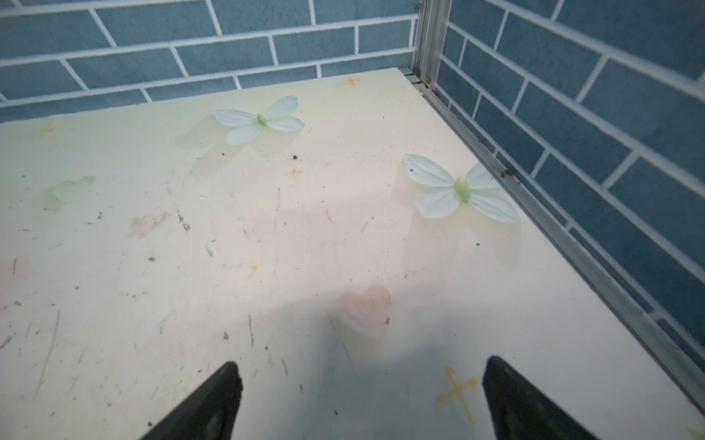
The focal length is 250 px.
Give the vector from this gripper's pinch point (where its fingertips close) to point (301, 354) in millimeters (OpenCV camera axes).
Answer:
(-33, 20, 55)

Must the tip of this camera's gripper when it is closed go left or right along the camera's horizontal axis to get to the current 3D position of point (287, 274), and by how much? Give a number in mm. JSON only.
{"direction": "left", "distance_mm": 51}

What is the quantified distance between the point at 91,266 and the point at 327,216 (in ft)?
0.588

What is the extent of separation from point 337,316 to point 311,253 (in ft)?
0.165

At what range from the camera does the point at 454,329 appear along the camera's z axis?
158 mm

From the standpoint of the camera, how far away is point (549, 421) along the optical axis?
2.53 inches

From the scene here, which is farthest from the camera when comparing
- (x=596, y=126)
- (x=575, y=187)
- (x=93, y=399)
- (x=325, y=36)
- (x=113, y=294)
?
(x=325, y=36)

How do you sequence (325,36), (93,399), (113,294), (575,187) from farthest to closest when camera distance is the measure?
(325,36) → (575,187) → (113,294) → (93,399)

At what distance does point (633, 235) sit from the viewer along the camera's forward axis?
0.209m

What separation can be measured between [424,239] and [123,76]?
17.15 inches

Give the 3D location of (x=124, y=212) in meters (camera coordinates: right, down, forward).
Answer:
(-0.205, -0.014, 0.217)

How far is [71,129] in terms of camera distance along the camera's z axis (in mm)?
296

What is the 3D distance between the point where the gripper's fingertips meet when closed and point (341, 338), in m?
0.063

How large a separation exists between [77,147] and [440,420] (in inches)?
16.64

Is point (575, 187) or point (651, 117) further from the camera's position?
point (575, 187)

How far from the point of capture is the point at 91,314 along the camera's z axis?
0.165m

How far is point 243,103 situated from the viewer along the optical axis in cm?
33.0

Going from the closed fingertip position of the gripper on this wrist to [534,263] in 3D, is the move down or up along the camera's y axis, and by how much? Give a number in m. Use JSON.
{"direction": "up", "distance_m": 0.027}

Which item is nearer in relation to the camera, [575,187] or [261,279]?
[261,279]

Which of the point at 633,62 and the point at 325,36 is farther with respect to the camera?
the point at 325,36

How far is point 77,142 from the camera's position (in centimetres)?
28.1

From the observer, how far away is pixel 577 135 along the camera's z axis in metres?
0.233

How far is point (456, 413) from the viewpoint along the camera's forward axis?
13.2cm

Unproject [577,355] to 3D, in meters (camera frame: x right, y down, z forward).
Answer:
(0.132, 0.070, 0.149)

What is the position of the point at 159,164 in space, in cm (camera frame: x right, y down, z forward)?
(-20.5, -6.4, 25.6)

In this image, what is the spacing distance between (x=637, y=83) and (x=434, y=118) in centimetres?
16.9

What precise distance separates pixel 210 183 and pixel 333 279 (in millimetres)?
158
